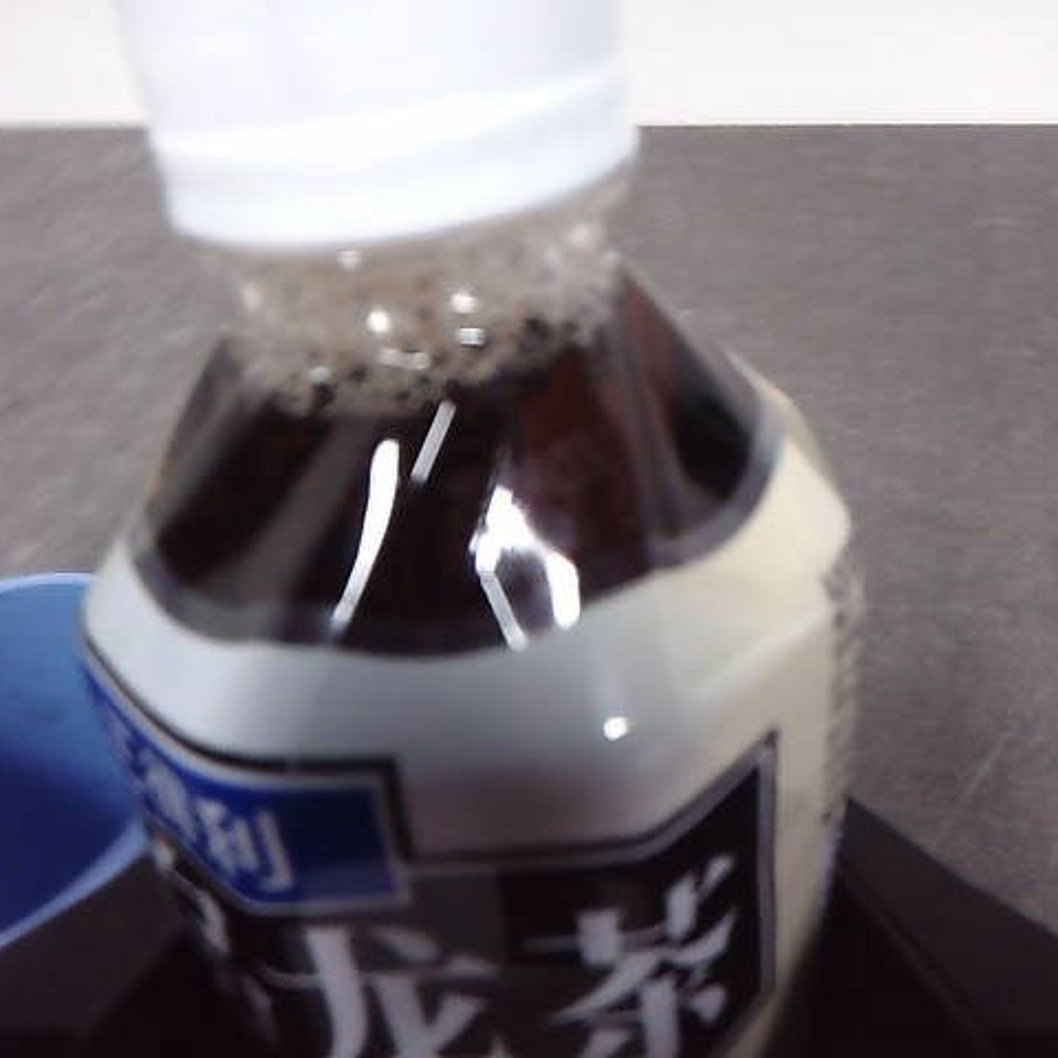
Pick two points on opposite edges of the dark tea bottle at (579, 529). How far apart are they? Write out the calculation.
Actual size ≈ 5.5 cm
Opposite edges: (126, 529), (851, 529)
Size in the image = 851 − 126 = 725 px
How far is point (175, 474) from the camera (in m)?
0.068
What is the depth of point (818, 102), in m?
0.528
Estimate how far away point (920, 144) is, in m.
0.517
